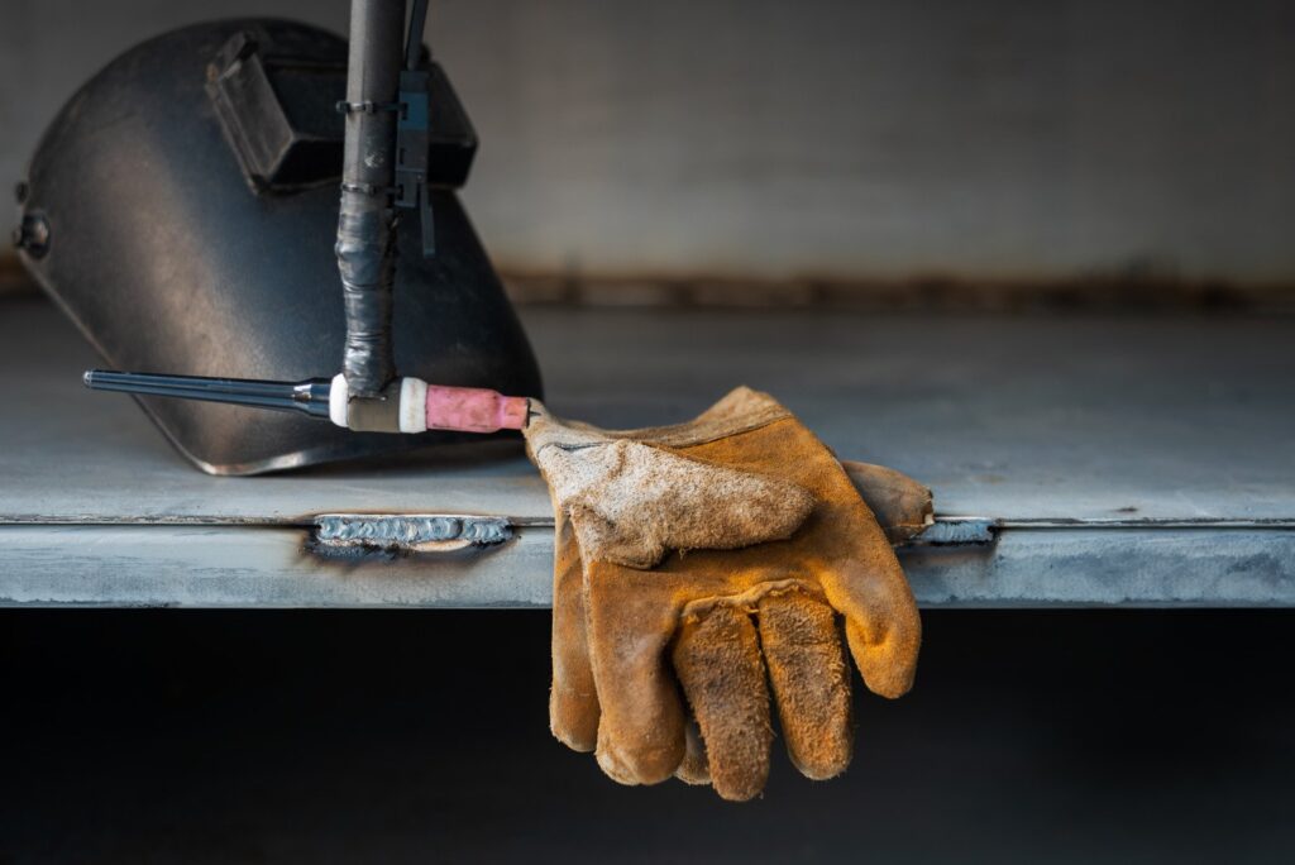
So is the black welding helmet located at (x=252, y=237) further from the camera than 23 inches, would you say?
Yes

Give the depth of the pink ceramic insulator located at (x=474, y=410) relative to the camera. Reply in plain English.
Maybe 40.4 inches.

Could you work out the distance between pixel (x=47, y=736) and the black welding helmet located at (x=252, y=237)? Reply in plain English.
The distance is about 11.7 inches.

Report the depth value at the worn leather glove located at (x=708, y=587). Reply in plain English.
Estimated at 35.5 inches.

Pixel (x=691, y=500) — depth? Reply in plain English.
That's 36.1 inches.

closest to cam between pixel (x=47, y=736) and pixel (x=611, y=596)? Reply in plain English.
Pixel (x=611, y=596) is nearer.

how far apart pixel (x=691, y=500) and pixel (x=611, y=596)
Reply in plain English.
2.2 inches or so.

